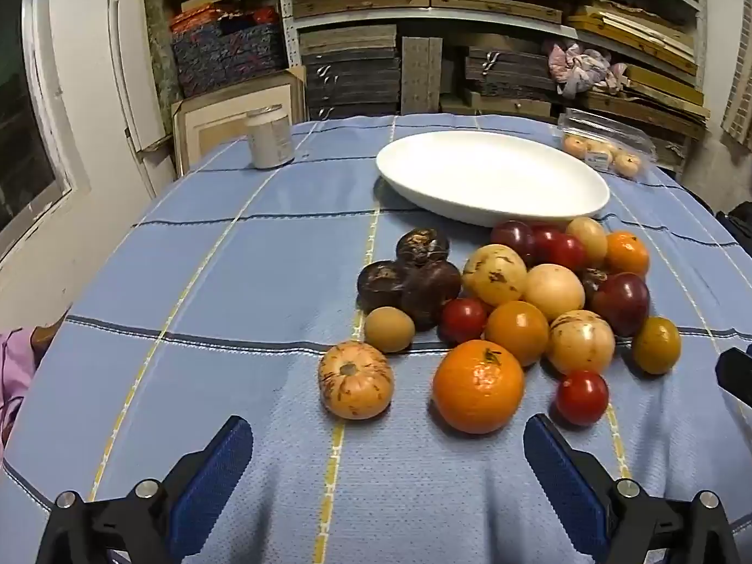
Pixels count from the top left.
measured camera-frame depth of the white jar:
39.6 cm
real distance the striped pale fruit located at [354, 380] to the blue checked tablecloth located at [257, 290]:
13.8 cm
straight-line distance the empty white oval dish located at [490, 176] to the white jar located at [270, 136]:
30.1 cm
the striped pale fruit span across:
3.7 cm
